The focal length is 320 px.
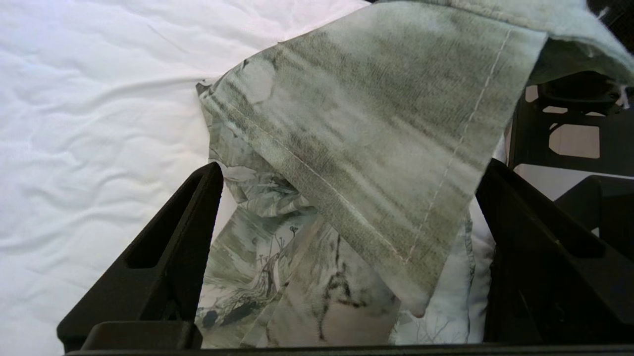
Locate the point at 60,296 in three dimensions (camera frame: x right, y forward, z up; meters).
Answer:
(-0.315, 0.389, -0.139)

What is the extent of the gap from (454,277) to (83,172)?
1.677 ft

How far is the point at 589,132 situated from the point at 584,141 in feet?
0.05

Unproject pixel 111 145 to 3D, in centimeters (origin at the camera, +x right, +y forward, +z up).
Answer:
(-28.2, 43.5, 5.2)

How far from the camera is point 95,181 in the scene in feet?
1.39

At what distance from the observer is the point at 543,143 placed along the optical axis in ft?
1.53

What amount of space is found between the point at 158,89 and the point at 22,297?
310 millimetres

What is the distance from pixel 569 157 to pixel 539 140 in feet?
0.14

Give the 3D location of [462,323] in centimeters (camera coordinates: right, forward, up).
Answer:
(18.7, 41.5, -18.2)

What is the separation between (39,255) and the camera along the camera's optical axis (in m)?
0.40

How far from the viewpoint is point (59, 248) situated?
0.40 metres

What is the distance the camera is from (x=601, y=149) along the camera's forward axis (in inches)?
17.47

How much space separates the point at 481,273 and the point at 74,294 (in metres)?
0.53

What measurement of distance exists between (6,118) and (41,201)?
0.13m

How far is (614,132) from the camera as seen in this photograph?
1.465 ft

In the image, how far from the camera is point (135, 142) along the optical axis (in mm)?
440

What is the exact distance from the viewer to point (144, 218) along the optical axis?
41.8 cm

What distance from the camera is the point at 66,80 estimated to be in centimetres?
44.9
